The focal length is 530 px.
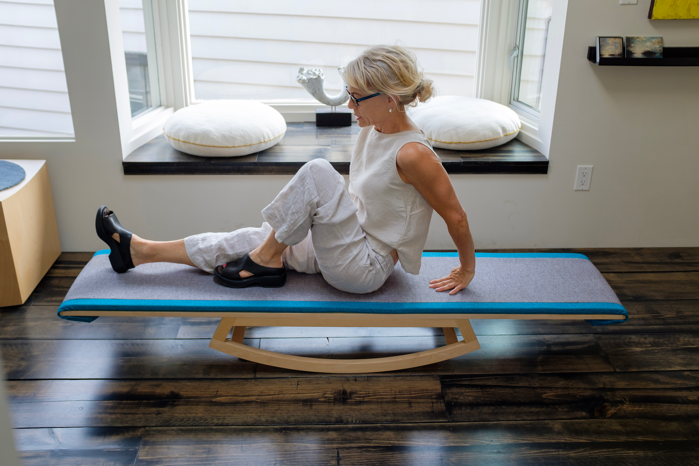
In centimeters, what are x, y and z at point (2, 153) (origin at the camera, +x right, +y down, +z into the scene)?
(-160, -37, 243)

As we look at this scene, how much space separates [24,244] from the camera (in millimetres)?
2191

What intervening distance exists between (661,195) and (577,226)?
44cm

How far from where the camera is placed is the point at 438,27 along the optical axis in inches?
122

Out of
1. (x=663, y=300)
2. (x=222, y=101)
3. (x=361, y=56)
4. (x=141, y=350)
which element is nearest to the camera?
(x=361, y=56)

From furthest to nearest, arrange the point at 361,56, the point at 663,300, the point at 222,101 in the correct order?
the point at 222,101 → the point at 663,300 → the point at 361,56

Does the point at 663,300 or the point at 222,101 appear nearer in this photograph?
the point at 663,300

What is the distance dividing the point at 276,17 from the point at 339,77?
493 millimetres

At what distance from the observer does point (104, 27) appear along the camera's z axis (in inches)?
89.9

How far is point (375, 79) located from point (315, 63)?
1764 mm

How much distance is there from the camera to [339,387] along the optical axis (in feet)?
5.75

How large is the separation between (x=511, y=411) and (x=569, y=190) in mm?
1391

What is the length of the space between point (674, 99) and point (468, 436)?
195 cm

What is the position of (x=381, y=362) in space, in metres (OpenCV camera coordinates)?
(0.11, 0.44, 1.80)

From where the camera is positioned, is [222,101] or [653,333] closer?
[653,333]

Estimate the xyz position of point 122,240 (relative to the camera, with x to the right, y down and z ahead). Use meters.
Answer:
(-0.77, 0.02, 1.79)

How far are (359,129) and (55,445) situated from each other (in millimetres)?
2142

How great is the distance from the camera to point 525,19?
293 centimetres

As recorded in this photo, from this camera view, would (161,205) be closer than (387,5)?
Yes

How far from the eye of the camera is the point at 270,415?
163 centimetres

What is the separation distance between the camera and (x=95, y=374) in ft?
5.88

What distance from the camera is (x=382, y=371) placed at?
5.97ft

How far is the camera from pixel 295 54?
311 cm
